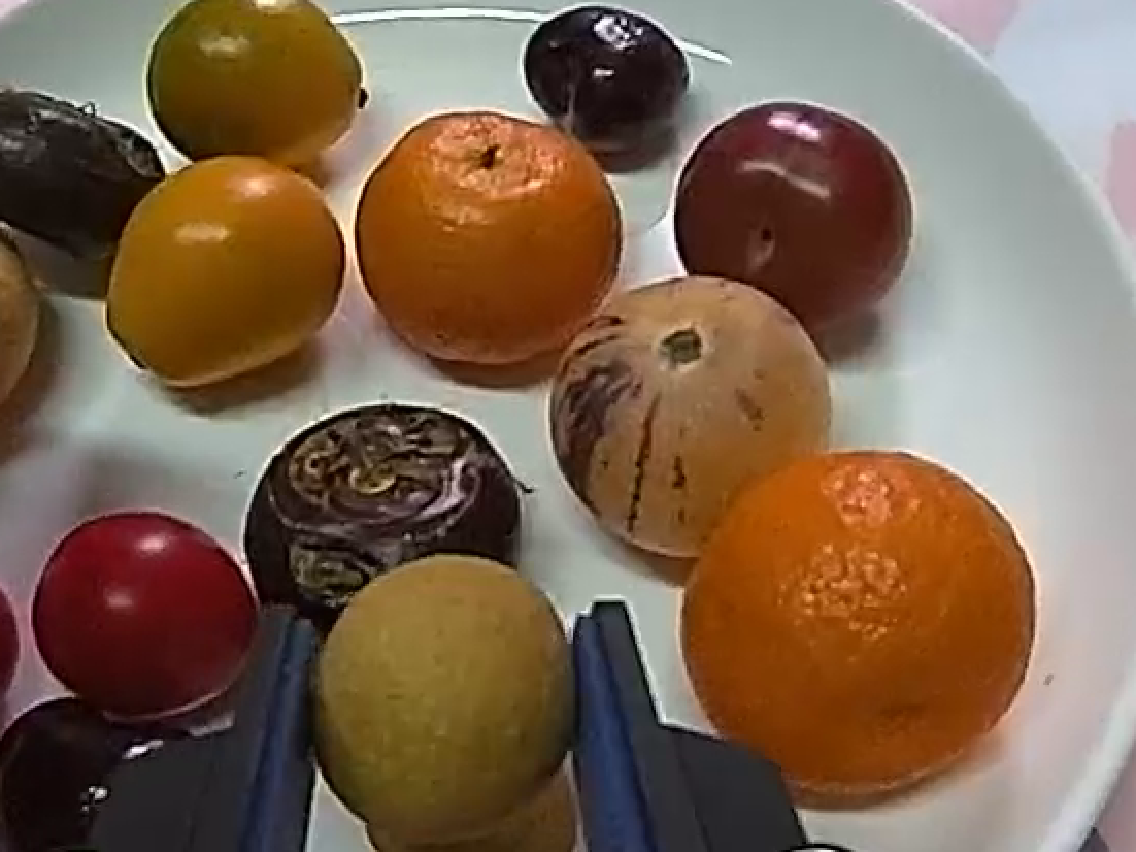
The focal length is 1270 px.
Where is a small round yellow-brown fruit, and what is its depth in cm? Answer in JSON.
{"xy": [440, 712], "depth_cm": 10.5}
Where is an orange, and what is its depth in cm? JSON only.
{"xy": [862, 611], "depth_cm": 14.4}
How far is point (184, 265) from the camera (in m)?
0.208
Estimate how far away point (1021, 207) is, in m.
0.208
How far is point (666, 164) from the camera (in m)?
0.249
